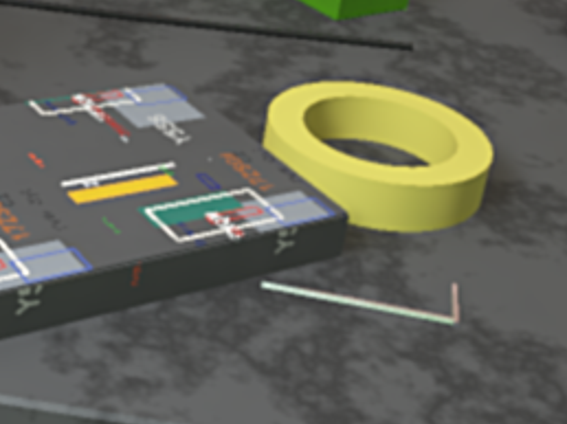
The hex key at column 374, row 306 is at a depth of 537 mm.
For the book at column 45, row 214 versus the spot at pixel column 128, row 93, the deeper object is the spot at pixel column 128, row 93.
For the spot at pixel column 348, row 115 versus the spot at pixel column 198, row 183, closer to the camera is the spot at pixel column 198, row 183.
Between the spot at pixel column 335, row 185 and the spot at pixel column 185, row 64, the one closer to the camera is the spot at pixel column 335, row 185.
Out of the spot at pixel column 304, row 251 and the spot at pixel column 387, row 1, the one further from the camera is the spot at pixel column 387, row 1.
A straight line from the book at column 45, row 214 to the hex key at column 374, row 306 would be 137 mm long.
